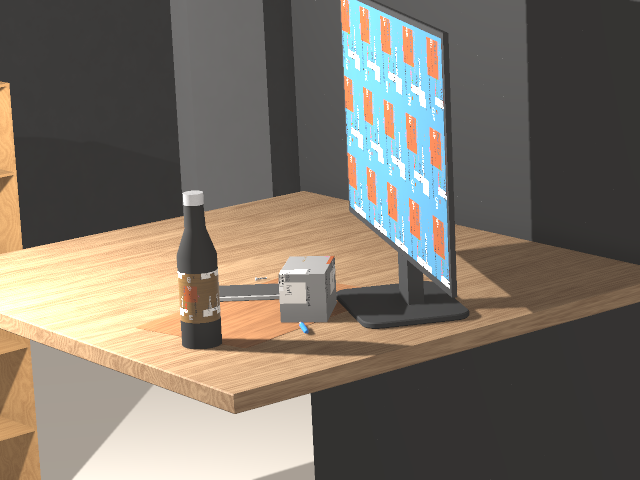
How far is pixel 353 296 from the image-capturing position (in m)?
3.477

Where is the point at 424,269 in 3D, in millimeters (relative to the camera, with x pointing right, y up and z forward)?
(155, -44, 3260)

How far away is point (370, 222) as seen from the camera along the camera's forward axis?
3.564 m

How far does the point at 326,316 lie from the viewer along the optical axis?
3.369 m

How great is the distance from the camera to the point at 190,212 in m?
3.228

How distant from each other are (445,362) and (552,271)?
20.27 inches

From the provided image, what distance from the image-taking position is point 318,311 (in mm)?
3369

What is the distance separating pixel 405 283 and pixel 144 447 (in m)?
1.714

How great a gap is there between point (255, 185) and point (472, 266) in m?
1.842

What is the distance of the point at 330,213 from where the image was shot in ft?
13.516

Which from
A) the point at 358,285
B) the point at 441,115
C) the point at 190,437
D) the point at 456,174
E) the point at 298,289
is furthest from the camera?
the point at 190,437

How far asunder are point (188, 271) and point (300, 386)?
264 millimetres

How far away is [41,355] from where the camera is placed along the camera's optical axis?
18.953 feet

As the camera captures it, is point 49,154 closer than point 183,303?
No

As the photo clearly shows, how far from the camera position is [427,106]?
3153 millimetres

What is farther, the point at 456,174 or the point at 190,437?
the point at 190,437

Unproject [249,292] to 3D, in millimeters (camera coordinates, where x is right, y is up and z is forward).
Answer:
(-113, -84, 3539)

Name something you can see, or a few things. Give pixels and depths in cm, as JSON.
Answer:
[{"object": "bottle", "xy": [198, 279], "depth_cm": 323.5}]
